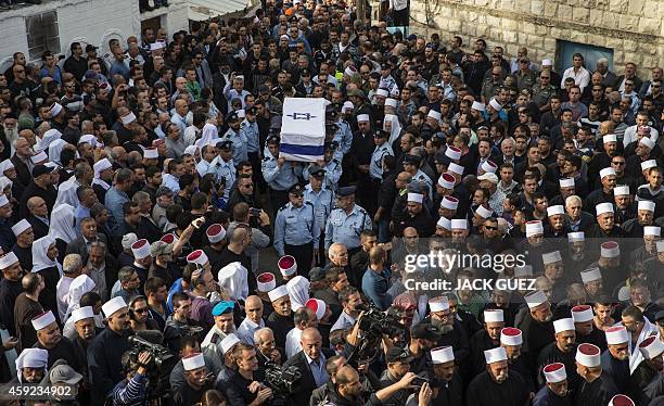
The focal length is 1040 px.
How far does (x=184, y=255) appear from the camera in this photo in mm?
10359

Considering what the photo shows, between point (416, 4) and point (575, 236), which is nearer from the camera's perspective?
point (575, 236)

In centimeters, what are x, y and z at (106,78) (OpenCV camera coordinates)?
(-368, -203, 1706)

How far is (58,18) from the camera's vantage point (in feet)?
66.5

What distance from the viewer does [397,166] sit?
41.9 feet

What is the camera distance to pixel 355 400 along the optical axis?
744cm

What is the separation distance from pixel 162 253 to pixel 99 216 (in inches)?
55.3

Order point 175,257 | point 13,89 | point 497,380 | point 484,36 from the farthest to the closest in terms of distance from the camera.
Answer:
point 484,36 → point 13,89 → point 175,257 → point 497,380

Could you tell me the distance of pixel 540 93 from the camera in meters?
16.1

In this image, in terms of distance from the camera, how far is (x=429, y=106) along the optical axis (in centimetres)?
1491

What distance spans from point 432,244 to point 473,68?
775 centimetres

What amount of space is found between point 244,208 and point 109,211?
1676 millimetres

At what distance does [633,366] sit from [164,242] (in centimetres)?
451

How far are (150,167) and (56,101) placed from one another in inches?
132

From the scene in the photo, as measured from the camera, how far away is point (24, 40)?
19.4 meters

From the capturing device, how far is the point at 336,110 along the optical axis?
47.4ft

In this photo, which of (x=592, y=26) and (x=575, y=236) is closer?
(x=575, y=236)

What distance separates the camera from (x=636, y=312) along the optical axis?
885cm

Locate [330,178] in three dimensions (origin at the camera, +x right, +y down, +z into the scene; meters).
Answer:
(-0.02, -0.30, 12.74)

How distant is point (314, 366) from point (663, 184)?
5.74 meters

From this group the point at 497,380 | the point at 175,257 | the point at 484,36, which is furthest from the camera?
the point at 484,36

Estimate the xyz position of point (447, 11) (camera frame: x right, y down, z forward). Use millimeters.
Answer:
(2267, -3758, 20469)

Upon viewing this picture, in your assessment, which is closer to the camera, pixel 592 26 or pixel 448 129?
pixel 448 129
